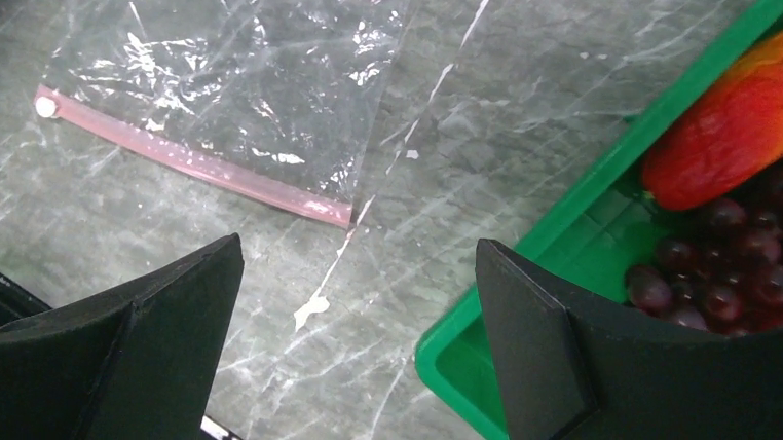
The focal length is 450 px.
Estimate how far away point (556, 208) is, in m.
0.228
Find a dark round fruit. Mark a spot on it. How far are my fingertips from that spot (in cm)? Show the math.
Where the fingertips would meet: pixel (358, 247), depth: about 14.9 cm
Dark round fruit: pixel (775, 285), depth: about 20.6 cm
Forward = object depth - fingertip depth = 20.6 - 14.9 = 5.7 cm
Right of the fingertips: about 19.2 cm
Down from the fingertips: about 2.5 cm
Total distance = sqrt(forward^2 + right^2 + down^2) = sqrt(5.7^2 + 19.2^2 + 2.5^2) = 20.2 cm
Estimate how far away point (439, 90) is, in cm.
29.0
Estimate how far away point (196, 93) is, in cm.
31.8
